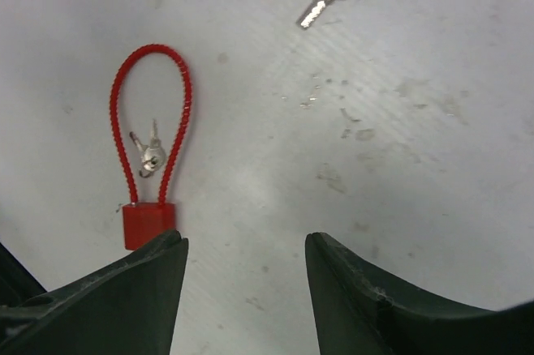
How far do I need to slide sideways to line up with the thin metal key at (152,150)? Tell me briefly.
Just about 6.6 centimetres left.
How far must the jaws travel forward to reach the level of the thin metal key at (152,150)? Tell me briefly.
Around 9.9 centimetres to go.
